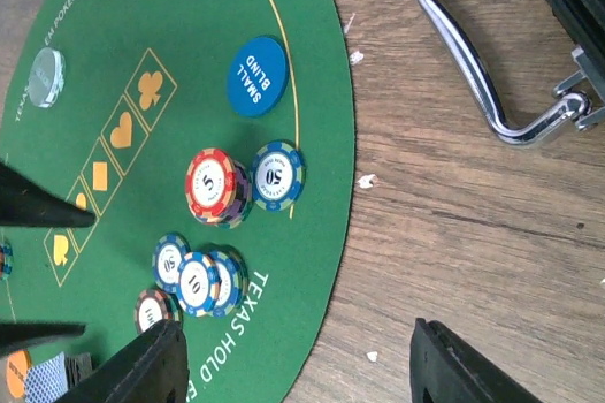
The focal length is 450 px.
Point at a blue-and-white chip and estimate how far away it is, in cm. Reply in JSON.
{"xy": [260, 69], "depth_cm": 27.2}
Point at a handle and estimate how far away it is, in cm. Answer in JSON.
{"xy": [574, 104], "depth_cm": 15.2}
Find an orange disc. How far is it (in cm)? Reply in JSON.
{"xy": [16, 380], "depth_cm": 43.8}
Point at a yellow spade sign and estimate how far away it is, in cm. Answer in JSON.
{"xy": [60, 240], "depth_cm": 41.5}
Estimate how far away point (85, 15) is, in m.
0.425
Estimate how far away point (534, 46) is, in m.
0.185
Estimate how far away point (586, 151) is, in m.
0.171
